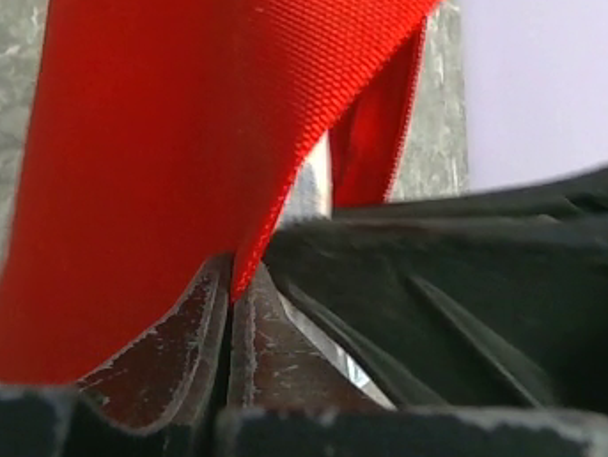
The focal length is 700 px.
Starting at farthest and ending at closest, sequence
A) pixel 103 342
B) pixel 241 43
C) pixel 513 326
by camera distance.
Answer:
pixel 103 342 → pixel 513 326 → pixel 241 43

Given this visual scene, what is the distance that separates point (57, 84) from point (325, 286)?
0.080 metres

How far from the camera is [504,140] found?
2.603 ft

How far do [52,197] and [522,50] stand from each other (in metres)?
0.708

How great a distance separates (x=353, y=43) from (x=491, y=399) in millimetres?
83

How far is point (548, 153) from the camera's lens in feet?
2.506

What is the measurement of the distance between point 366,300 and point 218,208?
4.0 centimetres

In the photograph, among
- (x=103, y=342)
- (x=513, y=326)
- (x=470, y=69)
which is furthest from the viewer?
(x=470, y=69)

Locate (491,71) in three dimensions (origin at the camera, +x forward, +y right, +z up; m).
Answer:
(0.803, 0.216, 0.182)

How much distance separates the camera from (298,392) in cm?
8.0

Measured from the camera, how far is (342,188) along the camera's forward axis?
19.0 cm

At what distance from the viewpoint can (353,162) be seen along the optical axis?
18.8 centimetres

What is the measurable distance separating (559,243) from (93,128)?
105mm

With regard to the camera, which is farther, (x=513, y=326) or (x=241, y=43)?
(x=513, y=326)

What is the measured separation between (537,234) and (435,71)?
61.1cm

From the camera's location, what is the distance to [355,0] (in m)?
0.115

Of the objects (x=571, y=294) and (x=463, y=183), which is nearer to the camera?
(x=571, y=294)

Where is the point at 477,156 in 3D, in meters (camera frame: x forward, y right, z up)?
(0.810, 0.200, 0.084)

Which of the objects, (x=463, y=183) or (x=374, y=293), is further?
(x=463, y=183)

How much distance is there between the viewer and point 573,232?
138mm

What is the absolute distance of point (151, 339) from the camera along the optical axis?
0.317 ft

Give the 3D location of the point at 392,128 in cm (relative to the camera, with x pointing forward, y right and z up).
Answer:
(18.2, 2.3, 2.6)

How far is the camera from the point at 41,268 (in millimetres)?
182
